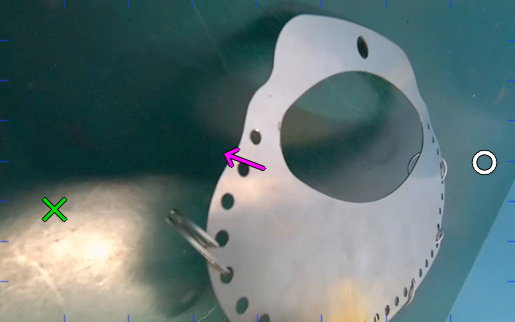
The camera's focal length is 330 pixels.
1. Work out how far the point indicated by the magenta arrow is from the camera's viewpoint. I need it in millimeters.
119 mm
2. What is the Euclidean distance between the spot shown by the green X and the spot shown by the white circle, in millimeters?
393 mm
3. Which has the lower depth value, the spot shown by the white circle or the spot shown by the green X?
The spot shown by the green X
